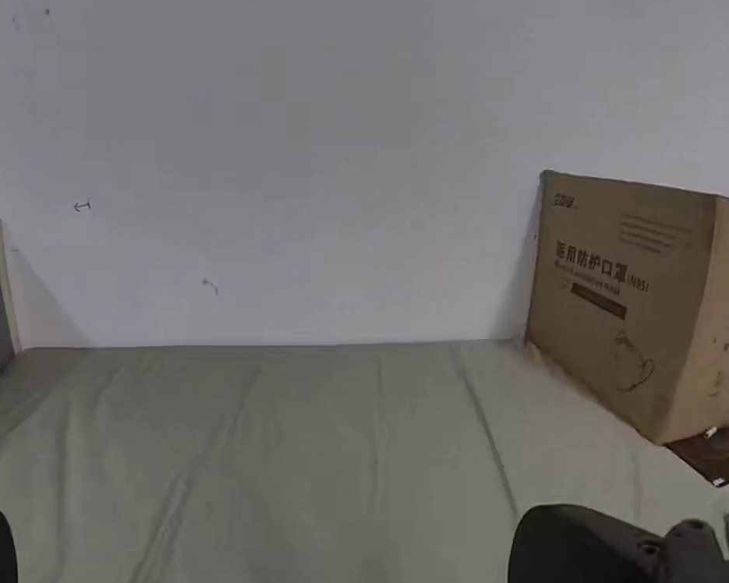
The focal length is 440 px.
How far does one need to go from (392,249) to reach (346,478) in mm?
659

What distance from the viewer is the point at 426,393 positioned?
94.1 cm

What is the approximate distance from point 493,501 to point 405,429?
0.761 ft

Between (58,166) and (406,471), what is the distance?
3.464 ft

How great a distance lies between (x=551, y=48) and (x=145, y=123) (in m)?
1.131

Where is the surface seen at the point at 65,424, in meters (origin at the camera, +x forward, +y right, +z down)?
(0.676, -0.551, 0.256)

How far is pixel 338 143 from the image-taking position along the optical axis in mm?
1061

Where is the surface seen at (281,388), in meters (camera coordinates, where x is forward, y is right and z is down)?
(0.915, -0.172, 0.207)

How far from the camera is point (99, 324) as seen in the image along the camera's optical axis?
1.033m

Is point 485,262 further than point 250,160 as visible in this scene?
Yes

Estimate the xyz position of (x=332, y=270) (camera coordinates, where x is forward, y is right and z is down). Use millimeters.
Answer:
(1143, -81, -55)

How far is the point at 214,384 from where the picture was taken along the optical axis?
2.961ft

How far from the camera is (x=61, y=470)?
551 millimetres

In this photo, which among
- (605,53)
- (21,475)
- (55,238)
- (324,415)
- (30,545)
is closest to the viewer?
(30,545)

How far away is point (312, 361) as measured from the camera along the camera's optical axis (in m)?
1.062

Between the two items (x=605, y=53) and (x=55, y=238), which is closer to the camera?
(x=55, y=238)

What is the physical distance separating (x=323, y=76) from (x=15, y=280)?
3.223 ft

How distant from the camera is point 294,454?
69.9cm

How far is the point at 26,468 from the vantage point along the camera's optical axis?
53.4 cm

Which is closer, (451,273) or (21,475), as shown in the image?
(21,475)

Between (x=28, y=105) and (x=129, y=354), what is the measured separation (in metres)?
0.718

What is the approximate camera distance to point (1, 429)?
2.015ft

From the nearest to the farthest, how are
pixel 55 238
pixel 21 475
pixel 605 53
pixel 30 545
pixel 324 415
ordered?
pixel 30 545 < pixel 21 475 < pixel 324 415 < pixel 55 238 < pixel 605 53
